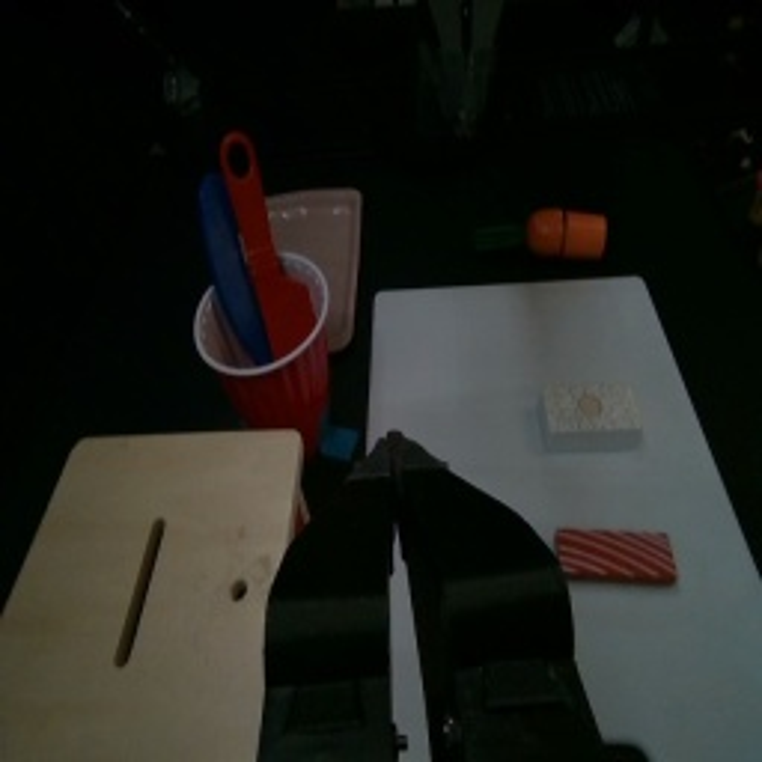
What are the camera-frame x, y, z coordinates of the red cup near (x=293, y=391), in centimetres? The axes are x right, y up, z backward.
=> (-6.4, -0.4, -33.4)
